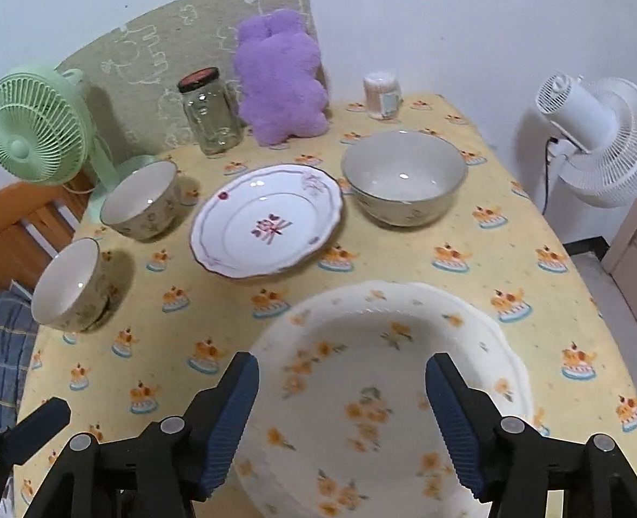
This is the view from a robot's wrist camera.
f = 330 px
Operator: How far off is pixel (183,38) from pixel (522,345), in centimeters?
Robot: 64.5 centimeters.
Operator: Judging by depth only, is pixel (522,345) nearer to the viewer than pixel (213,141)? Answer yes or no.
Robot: Yes.
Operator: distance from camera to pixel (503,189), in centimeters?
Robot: 36.6 centimeters.
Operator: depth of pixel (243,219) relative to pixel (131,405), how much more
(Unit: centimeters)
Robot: 12.6 centimeters.
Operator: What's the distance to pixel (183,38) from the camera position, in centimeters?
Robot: 44.5 centimeters.
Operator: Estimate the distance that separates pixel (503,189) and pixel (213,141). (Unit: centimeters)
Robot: 44.7 centimeters.
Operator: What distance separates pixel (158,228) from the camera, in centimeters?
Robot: 39.4 centimeters.
